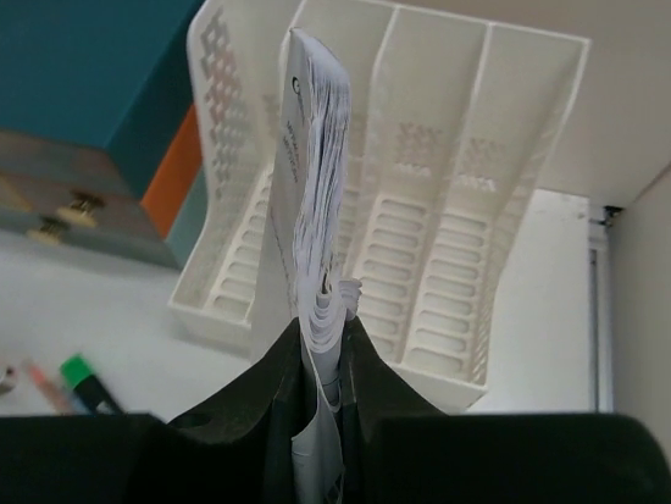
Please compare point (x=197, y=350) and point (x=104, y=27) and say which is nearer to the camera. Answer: Point (x=104, y=27)
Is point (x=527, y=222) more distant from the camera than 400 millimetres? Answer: Yes
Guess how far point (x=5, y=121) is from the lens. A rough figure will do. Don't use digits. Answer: Four hundred ten millimetres
